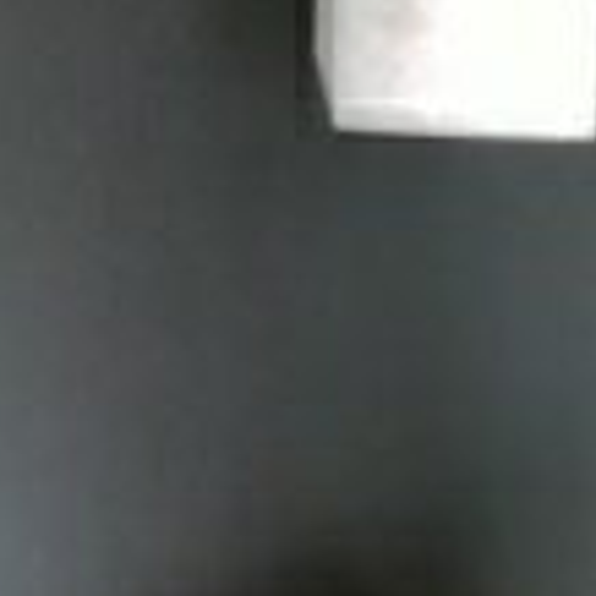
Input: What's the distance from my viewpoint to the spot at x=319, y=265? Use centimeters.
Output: ~12.9 cm
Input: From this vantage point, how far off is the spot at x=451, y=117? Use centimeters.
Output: ~9.6 cm
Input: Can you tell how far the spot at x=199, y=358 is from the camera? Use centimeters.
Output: ~13.1 cm
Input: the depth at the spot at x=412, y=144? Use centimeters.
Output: ~12.7 cm
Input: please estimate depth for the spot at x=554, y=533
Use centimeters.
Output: ~13.8 cm
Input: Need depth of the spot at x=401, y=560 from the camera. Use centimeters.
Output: ~13.8 cm
